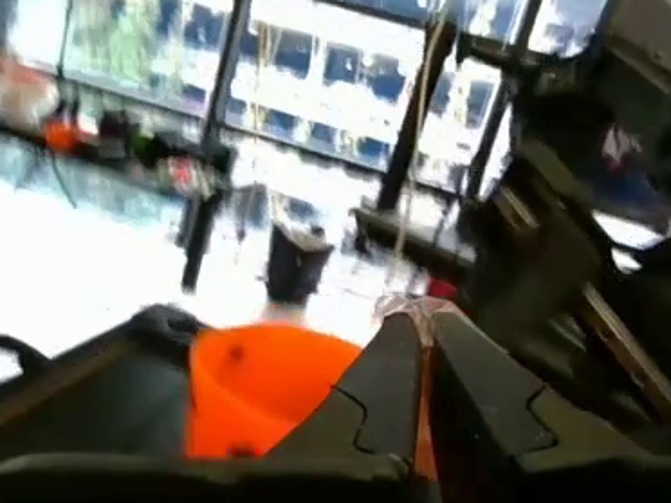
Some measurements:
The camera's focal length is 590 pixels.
the point at (323, 186) depth:
11.6 ft
distance camera to the point at (71, 139):
6.5 ft
extra camera distance the point at (96, 343) compared to the small pale candy at (422, 318):
1.8 ft
